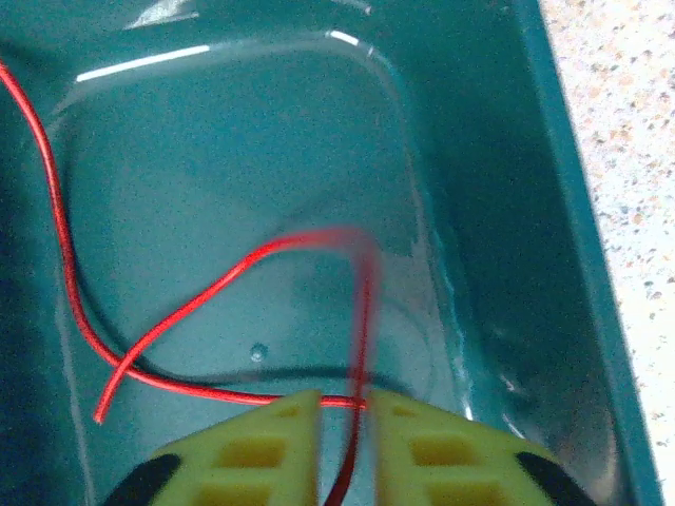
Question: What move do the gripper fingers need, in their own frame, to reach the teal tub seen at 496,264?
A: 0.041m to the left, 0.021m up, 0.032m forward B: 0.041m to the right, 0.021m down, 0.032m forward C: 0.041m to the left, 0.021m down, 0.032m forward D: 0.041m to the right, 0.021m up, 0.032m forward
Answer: D

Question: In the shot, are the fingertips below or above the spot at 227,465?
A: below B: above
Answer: B

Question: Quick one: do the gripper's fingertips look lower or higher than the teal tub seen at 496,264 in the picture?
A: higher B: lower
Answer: B

